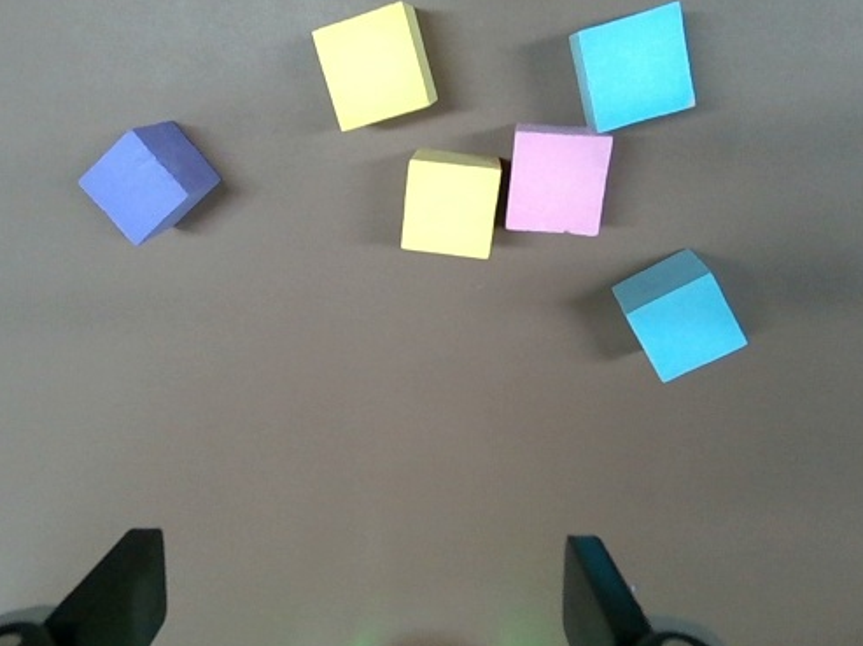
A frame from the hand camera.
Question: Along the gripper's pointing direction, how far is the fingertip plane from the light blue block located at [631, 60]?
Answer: 25.5 centimeters

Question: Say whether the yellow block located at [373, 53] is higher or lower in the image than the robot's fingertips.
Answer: higher

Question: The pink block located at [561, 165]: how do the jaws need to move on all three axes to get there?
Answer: 10.6 centimeters right, 13.2 centimeters up and 27.6 centimeters forward

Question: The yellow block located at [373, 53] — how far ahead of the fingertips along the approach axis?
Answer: 27.2 centimeters

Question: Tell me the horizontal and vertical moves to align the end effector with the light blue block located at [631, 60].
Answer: 14.2 centimeters right and 19.1 centimeters up

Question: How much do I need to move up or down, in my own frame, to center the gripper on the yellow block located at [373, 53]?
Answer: 20.0 centimeters up

